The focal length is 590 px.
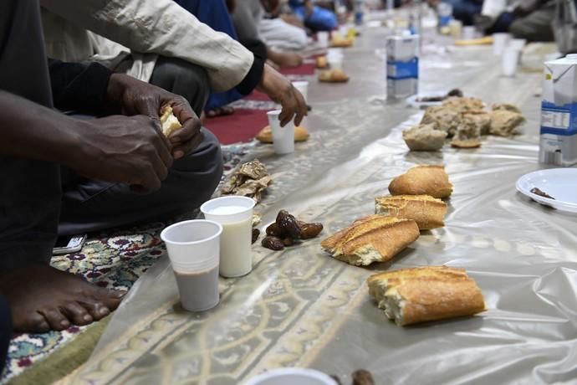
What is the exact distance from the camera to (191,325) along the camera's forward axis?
895 millimetres

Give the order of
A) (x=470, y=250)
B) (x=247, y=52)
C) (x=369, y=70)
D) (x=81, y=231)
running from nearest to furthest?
(x=470, y=250) → (x=81, y=231) → (x=247, y=52) → (x=369, y=70)

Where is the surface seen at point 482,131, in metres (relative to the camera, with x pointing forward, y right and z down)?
(1.90, 0.63, -0.20)

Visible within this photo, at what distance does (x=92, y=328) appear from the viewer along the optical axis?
35.4 inches

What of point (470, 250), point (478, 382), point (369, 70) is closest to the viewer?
point (478, 382)

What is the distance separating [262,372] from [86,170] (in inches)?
15.8

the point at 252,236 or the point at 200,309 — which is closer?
the point at 200,309

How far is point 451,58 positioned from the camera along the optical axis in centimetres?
372

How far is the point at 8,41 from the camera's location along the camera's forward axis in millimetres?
971

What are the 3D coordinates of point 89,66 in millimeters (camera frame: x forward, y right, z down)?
(1301, -440, -278)

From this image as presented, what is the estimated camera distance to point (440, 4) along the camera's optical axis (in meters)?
5.76

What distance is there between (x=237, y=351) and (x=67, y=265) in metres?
0.51

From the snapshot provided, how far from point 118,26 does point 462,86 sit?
1874 millimetres

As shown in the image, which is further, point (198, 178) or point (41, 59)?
point (198, 178)

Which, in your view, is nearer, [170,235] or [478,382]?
[478,382]

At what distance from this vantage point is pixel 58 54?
1.42 m

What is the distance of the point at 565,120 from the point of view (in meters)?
1.46

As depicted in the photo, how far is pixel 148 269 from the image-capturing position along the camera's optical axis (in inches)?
42.8

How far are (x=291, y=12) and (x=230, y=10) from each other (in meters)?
2.76

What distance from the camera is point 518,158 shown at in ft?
5.42

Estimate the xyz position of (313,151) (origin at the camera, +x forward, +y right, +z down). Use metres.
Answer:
(1.84, 0.08, -0.13)

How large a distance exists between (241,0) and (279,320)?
230cm

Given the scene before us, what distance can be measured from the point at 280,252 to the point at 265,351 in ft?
1.07
